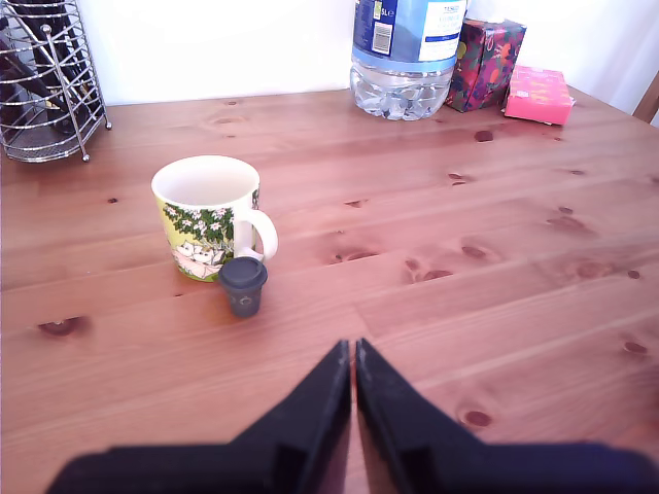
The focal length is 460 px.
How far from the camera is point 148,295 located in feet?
1.149

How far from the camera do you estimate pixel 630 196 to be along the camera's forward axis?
507 millimetres

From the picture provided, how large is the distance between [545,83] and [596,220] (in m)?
0.299

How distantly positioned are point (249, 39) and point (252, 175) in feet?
1.295

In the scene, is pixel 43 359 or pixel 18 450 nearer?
pixel 18 450

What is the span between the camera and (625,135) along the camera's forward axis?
0.614m

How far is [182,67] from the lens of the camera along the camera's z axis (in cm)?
64.2

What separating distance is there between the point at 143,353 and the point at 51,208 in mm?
190

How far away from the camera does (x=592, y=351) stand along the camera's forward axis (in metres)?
0.345

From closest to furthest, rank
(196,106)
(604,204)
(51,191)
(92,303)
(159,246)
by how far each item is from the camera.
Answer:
(92,303) < (159,246) < (51,191) < (604,204) < (196,106)

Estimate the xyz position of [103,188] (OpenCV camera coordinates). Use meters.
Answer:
(-0.216, -0.059, 0.441)

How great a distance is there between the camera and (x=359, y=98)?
641 mm

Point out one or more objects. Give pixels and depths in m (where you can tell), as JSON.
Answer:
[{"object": "wire holder", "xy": [46, 86]}, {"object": "patterned box", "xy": [485, 61]}, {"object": "water bottle", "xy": [407, 53]}, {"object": "mug", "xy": [206, 216], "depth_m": 0.317}, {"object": "navy capsule", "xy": [245, 285], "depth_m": 0.311}, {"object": "table", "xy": [493, 298], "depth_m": 0.376}]

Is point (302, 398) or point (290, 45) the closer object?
point (302, 398)

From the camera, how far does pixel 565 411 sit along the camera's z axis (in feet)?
1.003

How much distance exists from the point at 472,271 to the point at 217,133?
1.064 feet

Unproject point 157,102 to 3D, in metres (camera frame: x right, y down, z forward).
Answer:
(-0.231, -0.196, 0.614)

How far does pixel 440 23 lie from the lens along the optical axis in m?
0.593
